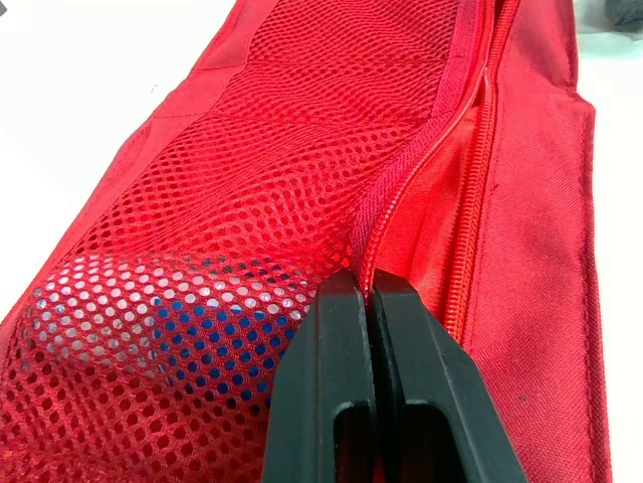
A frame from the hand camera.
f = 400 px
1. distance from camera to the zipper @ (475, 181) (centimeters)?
About 12.0 cm.
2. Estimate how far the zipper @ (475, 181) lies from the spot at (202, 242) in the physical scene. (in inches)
Roughly 3.3 in.
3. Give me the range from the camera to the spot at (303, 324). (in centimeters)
It's 6.9 cm away.
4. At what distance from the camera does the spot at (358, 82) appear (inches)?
The depth is 6.0 in.
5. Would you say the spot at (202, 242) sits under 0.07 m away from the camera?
No.
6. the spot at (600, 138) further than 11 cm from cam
Yes.
